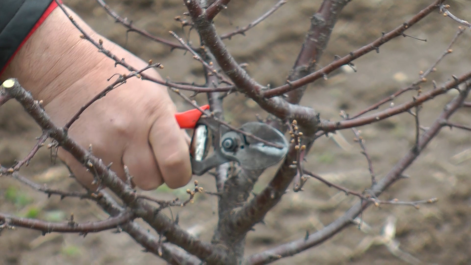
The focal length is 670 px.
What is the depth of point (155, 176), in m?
0.501
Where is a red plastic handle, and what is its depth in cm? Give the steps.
Pixel: (189, 117)
Endpoints: (178, 124), (208, 107)
Size in the image = sqrt((208 - 178)**2 + (124 - 107)**2) = 34 px
Actual size ~ 2.6 cm
Distance from the camera = focal length * actual size / size in the image = 670 * 2.6 / 34 = 51.2 cm
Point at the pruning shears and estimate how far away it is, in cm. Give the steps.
Pixel: (230, 142)
Endpoints: (180, 127), (287, 152)
Size in the image = sqrt((287 - 180)**2 + (152 - 127)**2) = 110 px
Actual size ~ 8.3 cm
Distance from the camera = focal length * actual size / size in the image = 670 * 8.3 / 110 = 50.6 cm
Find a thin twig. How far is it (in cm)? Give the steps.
Pixel: (415, 84)
Endpoints: (347, 119), (464, 31)
Size in the image = sqrt((464 - 347)**2 + (119 - 31)**2) = 146 px
Actual size ~ 10.7 cm
Distance from the camera = focal length * actual size / size in the image = 670 * 10.7 / 146 = 49.1 cm
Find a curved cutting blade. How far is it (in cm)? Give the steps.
Pixel: (256, 148)
Endpoints: (221, 149), (288, 146)
Size in the image = sqrt((288 - 221)**2 + (149 - 146)**2) = 67 px
Actual size ~ 5.0 cm
Distance from the camera = focal length * actual size / size in the image = 670 * 5.0 / 67 = 50.0 cm
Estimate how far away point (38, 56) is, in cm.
48.5
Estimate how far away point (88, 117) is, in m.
0.478
